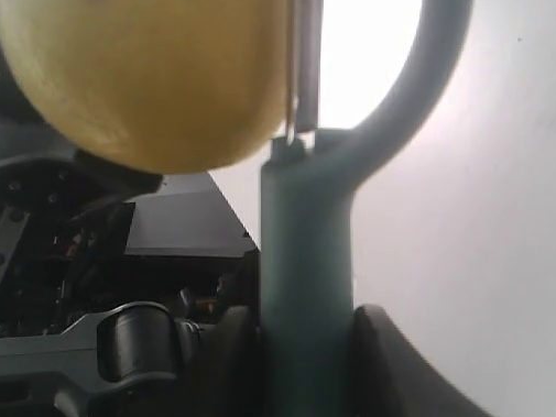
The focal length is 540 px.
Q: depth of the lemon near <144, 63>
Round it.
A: I'd say 10 centimeters.
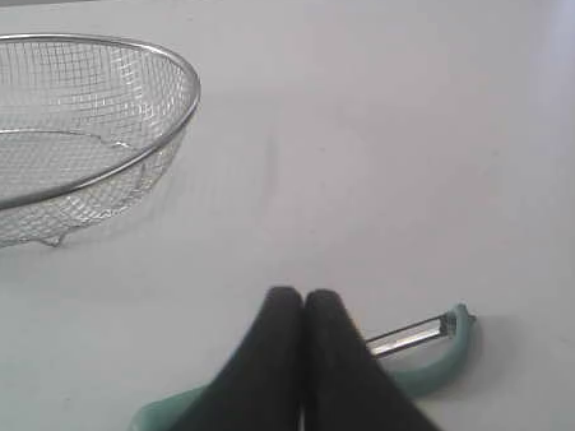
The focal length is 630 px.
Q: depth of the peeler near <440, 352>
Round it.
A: I'd say 30 centimeters.
